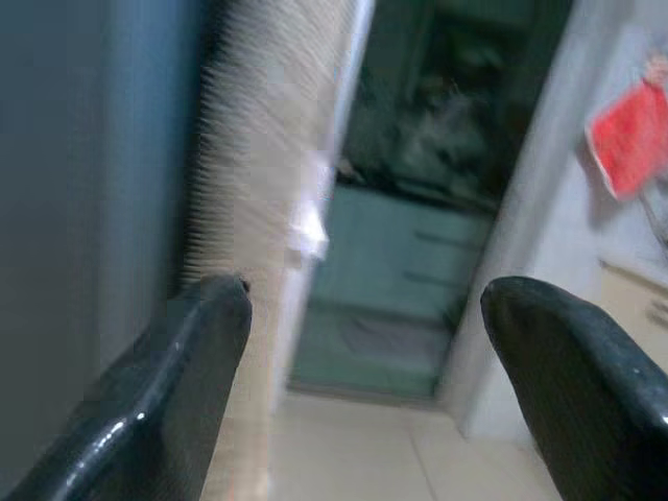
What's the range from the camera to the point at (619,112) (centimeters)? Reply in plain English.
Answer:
The camera is 98.0 centimetres from the point at (619,112).
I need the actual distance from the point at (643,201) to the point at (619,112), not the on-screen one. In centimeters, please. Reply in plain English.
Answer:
Looks like 24.9 centimetres.
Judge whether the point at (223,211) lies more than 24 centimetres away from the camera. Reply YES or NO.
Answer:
NO
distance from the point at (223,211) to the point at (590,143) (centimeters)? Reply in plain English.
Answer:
About 112.9 centimetres.
